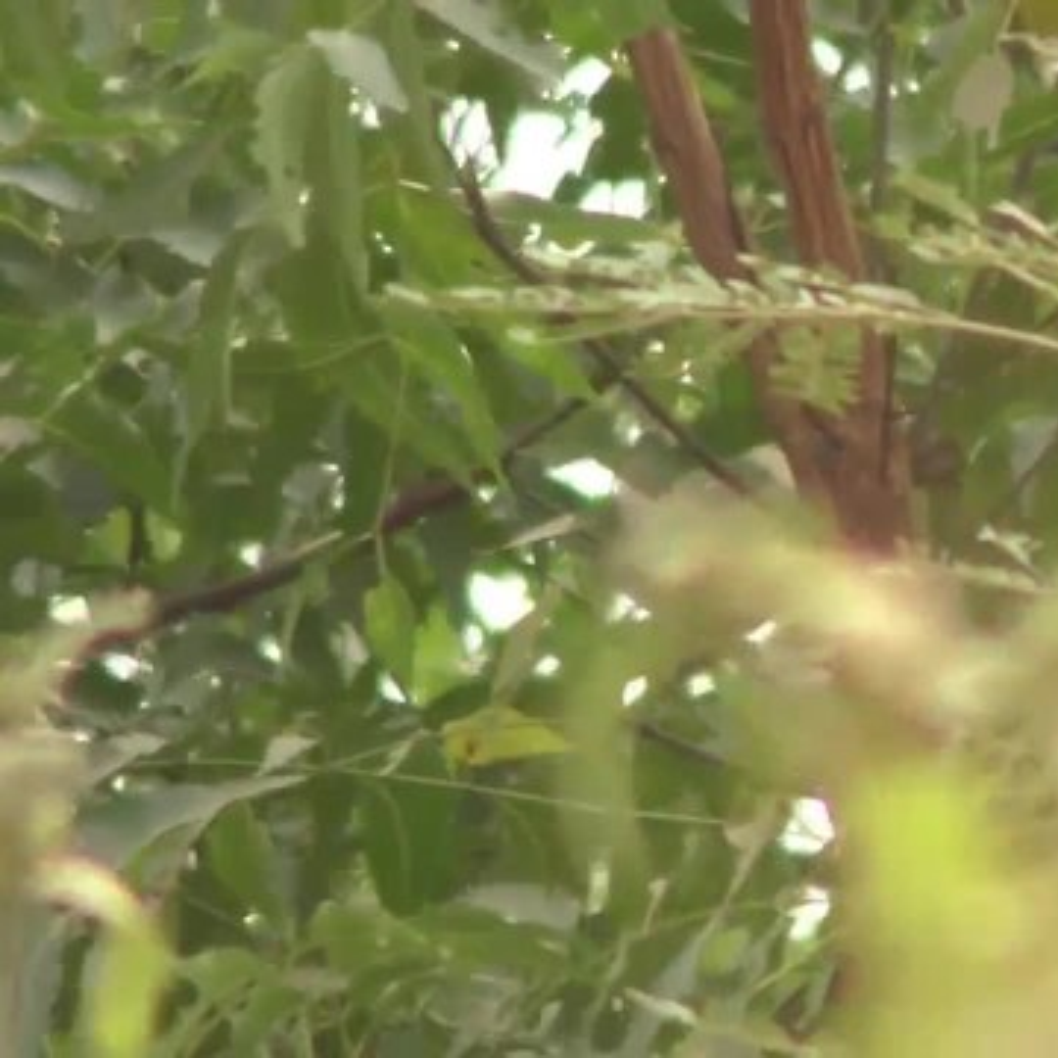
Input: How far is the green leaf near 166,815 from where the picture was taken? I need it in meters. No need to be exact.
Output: 1.86 m
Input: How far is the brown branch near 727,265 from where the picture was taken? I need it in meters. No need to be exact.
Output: 1.82 m
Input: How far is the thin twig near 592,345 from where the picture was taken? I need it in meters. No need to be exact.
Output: 1.98 m
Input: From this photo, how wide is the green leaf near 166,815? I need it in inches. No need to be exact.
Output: 1 in
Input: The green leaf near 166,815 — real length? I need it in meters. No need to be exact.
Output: 0.08 m
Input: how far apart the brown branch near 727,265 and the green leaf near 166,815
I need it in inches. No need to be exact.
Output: 10 in
